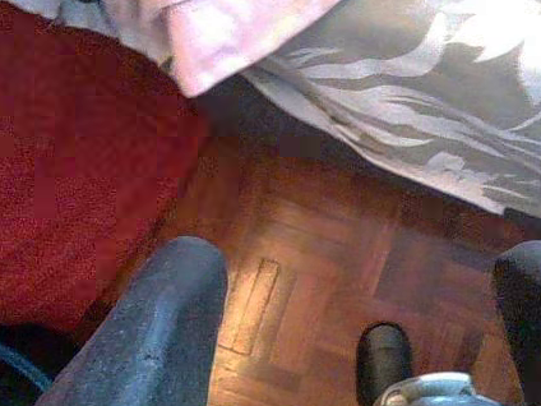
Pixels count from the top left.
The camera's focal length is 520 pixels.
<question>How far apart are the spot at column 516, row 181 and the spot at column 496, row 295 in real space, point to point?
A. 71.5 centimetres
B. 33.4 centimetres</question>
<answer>B</answer>
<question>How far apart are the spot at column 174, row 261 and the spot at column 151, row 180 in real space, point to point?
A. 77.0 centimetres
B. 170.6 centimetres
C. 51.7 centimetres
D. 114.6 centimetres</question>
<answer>C</answer>
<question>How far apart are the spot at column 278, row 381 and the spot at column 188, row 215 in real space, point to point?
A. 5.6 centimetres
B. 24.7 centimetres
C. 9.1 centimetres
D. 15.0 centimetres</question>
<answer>B</answer>
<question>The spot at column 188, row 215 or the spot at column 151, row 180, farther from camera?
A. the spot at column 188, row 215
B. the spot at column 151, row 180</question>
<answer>A</answer>
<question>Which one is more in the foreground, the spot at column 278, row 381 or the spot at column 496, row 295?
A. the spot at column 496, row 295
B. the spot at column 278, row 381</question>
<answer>A</answer>
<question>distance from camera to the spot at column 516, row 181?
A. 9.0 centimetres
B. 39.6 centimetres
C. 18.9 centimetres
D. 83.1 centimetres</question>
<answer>B</answer>
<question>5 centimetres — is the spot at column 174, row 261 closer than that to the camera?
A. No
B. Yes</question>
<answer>A</answer>
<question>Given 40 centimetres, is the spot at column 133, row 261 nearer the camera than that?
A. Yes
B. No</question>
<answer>B</answer>
